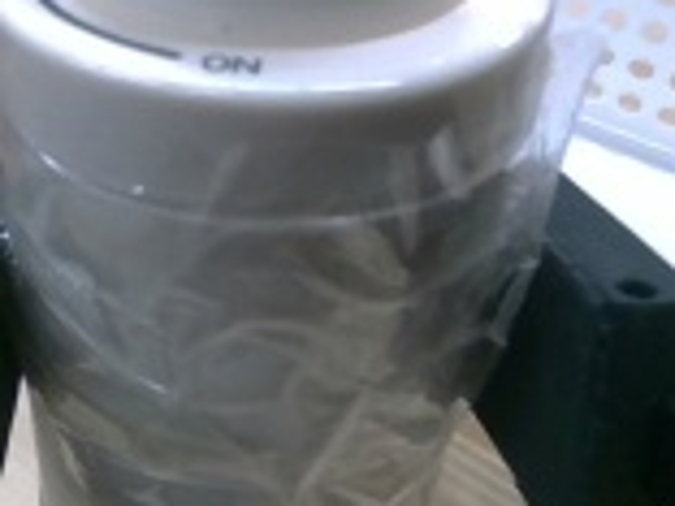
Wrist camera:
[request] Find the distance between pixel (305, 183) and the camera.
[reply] Around 55 mm.
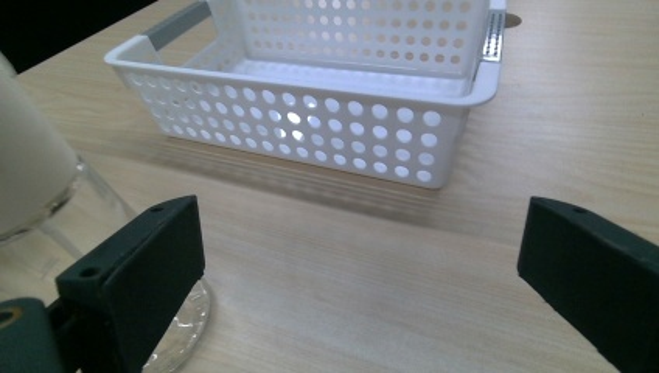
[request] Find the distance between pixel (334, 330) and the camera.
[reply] Around 167 mm.
